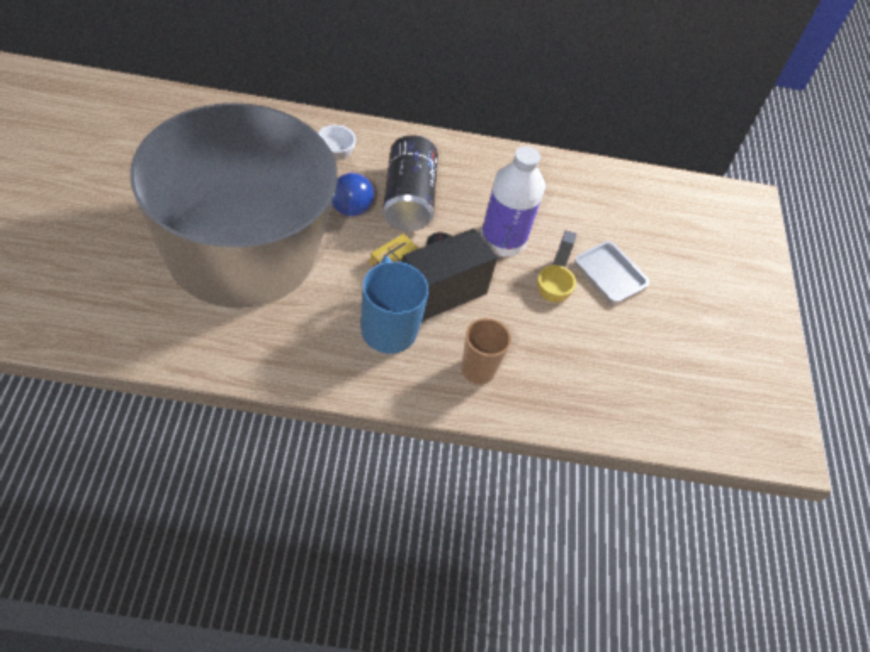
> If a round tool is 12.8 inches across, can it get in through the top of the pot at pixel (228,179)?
No.
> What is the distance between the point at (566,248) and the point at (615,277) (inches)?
3.5 inches.
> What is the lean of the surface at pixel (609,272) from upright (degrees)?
89 degrees.
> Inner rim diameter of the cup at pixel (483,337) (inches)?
1.9 inches.
